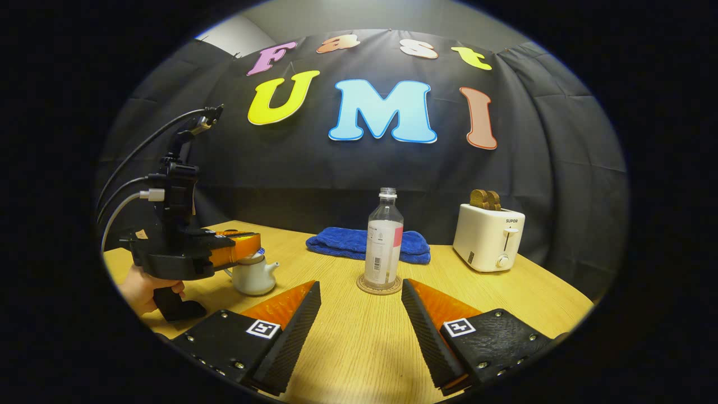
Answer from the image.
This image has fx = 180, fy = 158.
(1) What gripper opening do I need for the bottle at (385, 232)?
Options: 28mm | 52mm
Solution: 52mm
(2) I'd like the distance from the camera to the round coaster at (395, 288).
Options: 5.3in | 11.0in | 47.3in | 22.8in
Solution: 11.0in
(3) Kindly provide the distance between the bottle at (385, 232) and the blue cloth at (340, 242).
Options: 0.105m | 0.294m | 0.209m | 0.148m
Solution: 0.209m
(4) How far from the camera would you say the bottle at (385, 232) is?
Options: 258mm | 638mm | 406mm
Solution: 258mm
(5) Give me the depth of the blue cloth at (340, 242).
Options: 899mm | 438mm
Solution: 438mm
